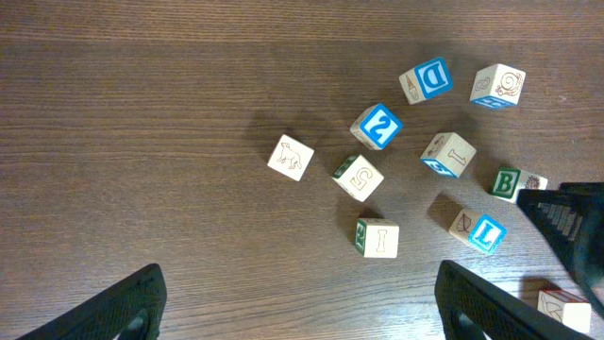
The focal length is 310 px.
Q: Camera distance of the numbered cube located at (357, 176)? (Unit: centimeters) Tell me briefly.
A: Around 26.8 centimetres.
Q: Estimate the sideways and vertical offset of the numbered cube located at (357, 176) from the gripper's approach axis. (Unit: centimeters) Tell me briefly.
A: It's 4.8 centimetres to the right and 5.0 centimetres down.
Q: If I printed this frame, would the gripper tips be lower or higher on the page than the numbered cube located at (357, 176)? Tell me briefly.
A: In the frame, the gripper tips appear lower than the numbered cube located at (357, 176).
